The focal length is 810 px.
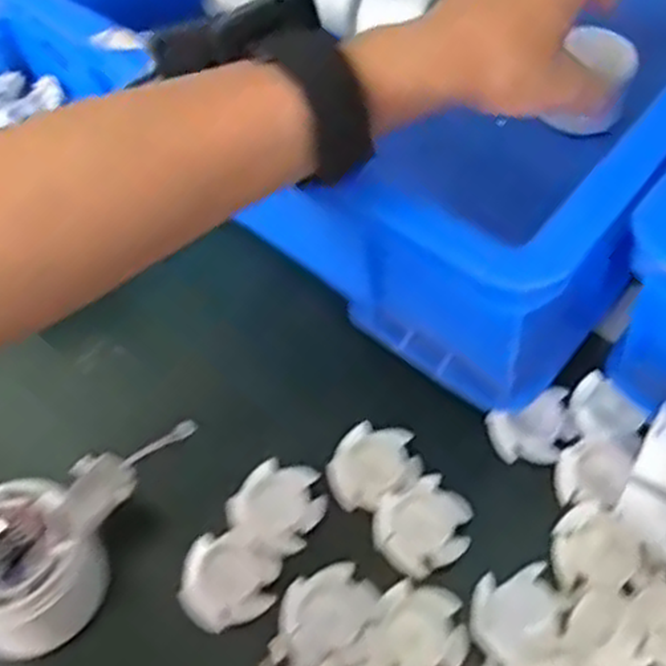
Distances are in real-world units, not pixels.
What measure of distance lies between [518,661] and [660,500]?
0.286ft

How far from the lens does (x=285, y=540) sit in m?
0.390

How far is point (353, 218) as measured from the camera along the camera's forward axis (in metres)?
0.394

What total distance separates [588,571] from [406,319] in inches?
5.67

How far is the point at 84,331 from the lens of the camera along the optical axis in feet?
1.502

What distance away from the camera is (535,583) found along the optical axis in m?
0.359

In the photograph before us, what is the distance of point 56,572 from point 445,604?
163mm

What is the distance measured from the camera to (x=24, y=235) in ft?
0.778

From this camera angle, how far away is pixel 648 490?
0.328m

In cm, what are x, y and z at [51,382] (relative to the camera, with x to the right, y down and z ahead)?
(-15.2, 2.5, 45.3)

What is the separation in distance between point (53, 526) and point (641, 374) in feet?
0.909

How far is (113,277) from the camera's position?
0.895 feet

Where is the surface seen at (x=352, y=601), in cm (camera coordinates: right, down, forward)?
(0.9, 11.6, 37.8)

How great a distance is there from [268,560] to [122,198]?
0.203 meters

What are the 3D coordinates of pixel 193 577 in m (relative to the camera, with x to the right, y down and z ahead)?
(-0.061, 0.105, 0.378)

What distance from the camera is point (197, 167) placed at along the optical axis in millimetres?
263

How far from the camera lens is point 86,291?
27.0 centimetres
